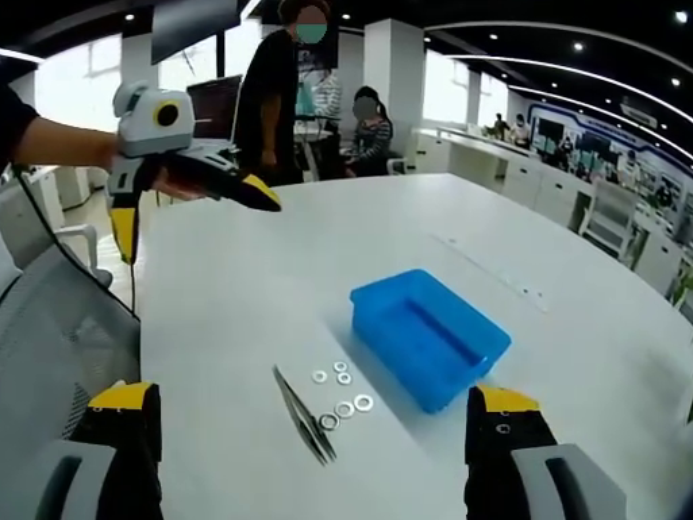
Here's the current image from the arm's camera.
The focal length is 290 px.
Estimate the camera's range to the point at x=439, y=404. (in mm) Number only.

236

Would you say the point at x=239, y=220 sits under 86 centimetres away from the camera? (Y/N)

Y

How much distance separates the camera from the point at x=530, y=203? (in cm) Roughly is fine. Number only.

220

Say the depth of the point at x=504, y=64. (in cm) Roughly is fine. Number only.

418

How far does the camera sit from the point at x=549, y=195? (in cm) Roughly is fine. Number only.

201

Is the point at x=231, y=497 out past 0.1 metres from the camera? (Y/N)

Y

